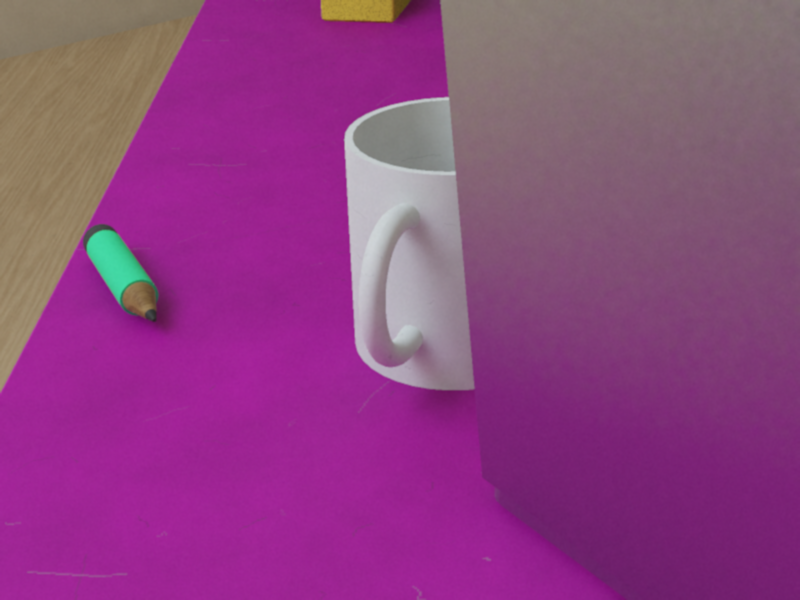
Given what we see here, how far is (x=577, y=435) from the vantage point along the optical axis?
39.0cm

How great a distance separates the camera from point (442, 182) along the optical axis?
476mm

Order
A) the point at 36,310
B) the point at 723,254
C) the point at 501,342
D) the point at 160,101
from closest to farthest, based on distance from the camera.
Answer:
the point at 723,254
the point at 501,342
the point at 160,101
the point at 36,310

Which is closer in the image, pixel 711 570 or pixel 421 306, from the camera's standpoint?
pixel 711 570

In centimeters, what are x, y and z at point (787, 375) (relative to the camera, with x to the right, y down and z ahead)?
(9.1, 1.8, 30.5)

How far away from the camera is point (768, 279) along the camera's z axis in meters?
0.298

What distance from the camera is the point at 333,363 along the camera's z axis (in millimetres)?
539

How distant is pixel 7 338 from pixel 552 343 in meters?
2.111

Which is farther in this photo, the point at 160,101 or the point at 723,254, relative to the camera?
the point at 160,101

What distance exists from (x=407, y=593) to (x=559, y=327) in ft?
0.335

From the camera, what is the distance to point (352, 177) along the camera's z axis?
19.84 inches

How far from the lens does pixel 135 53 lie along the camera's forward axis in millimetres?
3886

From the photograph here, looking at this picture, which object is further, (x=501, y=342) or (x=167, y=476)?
(x=167, y=476)

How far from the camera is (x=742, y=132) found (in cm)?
28.8

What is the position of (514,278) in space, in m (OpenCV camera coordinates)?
(0.034, -0.006, 0.386)

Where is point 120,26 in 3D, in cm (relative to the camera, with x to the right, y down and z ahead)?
(-88.3, -86.4, 408.8)

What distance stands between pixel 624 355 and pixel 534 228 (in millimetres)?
44

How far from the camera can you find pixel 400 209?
47.6 centimetres

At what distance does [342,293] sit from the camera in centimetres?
59.4

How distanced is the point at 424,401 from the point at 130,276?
0.155 m

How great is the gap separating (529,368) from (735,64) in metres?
0.141

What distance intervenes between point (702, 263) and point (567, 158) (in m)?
0.050

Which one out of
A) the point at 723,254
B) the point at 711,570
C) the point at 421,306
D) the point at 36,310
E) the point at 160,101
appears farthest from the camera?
the point at 36,310
